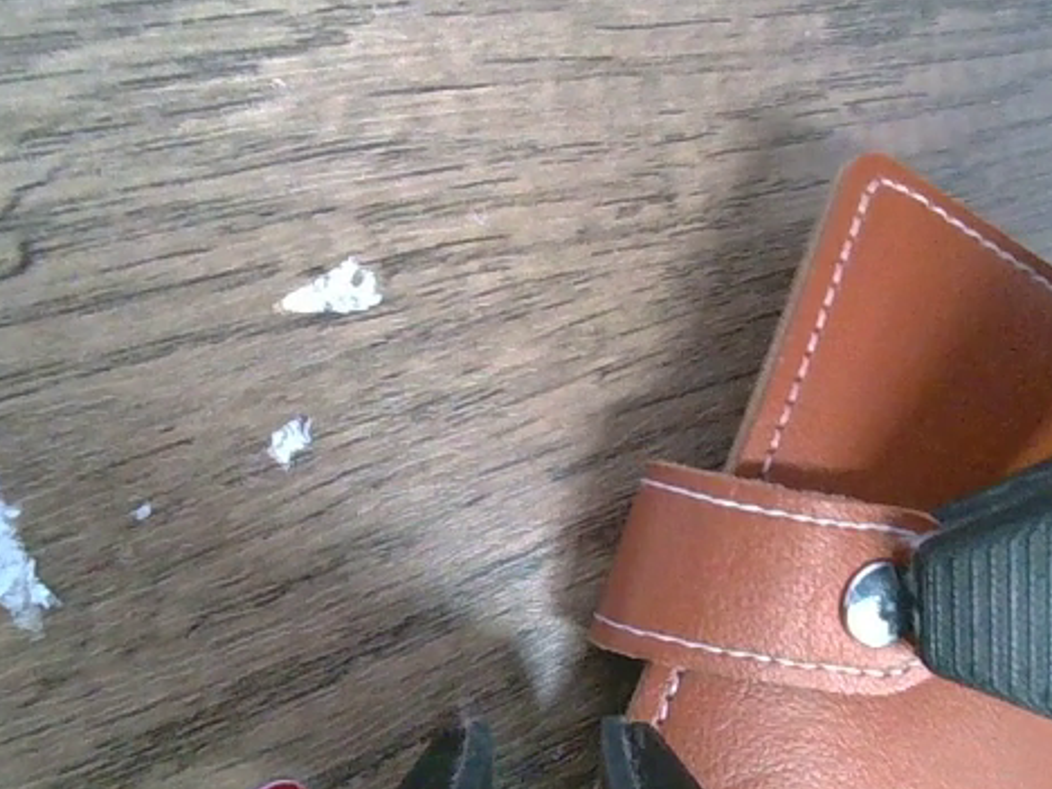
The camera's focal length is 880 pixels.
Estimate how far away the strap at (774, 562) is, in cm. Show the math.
Actual size ≈ 2.1 cm
Edge pixels: (754, 680), (788, 489)
Size in the image = √((788 − 754)² + (680 − 489)²) = 194 px
Depth = focal length × actual size / size in the image = 880 × 2.1 / 194 = 9.5 cm
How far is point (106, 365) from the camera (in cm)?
8.3
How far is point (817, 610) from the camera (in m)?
0.093
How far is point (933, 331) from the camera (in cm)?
10.3
